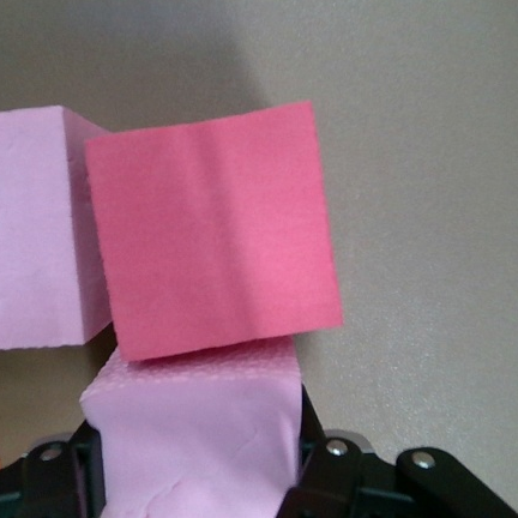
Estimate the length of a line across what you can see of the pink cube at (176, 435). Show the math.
Physical size ≈ 5.1 cm
Endpoints: (102, 440), (299, 428)
Apparent size = √((299 - 102)² + (440 - 428)²) = 197 px
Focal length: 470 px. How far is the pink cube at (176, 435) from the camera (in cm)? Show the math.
Depth = focal length · physical size / apparent size = 470 · 5.1 / 197 = 12.2 cm
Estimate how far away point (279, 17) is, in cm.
17.2
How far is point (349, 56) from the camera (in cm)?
17.1
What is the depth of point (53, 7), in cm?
17.5
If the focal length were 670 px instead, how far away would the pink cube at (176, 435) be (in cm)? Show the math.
Depth = focal length · physical size / apparent size = 670 · 5.1 / 197 = 17.3 cm
